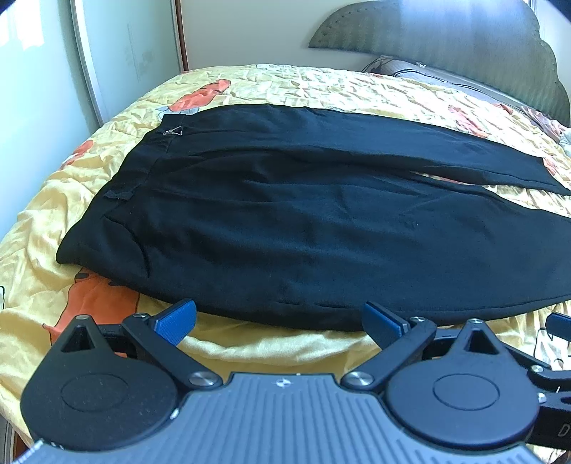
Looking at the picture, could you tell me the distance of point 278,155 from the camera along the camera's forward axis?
0.835 feet

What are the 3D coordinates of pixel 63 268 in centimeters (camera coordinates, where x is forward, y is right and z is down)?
(19.1, -21.0, 2.9)

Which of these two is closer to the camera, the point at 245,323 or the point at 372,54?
the point at 245,323

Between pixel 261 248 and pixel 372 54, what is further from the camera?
pixel 372 54

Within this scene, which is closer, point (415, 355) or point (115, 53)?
point (415, 355)

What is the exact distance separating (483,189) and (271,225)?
254 millimetres

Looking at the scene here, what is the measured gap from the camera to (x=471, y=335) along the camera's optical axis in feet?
0.234

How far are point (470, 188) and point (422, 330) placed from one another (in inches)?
9.78

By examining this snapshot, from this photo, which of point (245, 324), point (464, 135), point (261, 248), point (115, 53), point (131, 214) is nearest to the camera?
point (245, 324)

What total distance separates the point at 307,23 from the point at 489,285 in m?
1.492

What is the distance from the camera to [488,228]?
7.90 inches

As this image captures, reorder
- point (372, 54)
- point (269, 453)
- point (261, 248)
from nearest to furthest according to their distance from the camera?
point (269, 453)
point (261, 248)
point (372, 54)

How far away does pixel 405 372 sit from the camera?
5.9cm

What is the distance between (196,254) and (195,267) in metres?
0.011

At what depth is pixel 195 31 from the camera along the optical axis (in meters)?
1.127

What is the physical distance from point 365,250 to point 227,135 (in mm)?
209

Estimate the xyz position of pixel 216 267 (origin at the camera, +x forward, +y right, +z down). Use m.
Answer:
(0.176, -0.044, 0.019)

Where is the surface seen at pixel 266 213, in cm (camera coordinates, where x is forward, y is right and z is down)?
(20.6, -1.2, -1.9)

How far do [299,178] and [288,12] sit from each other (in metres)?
1.386

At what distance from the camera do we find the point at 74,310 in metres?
0.162

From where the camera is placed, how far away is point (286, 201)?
8.47 inches

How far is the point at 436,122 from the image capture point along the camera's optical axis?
418mm

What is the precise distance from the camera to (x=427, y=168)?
0.259m
